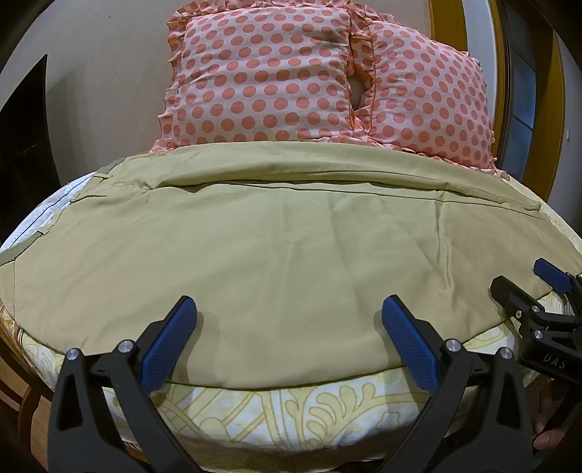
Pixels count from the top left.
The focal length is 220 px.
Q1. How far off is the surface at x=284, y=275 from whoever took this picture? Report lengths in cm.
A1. 12.9 centimeters

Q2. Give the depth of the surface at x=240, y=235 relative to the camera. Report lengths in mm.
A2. 164 millimeters

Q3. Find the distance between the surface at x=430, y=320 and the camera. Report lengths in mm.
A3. 97 millimeters

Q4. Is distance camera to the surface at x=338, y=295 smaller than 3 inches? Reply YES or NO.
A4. NO

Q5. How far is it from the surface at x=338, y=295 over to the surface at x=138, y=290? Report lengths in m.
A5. 0.121 meters

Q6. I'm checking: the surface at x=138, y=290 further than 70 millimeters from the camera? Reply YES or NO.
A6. YES

